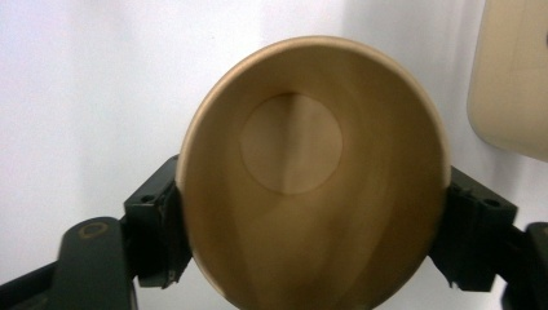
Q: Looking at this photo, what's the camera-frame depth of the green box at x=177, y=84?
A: No green box in view.
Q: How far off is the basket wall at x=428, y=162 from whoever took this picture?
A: No basket wall in this image.
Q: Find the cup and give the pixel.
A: x=310, y=168
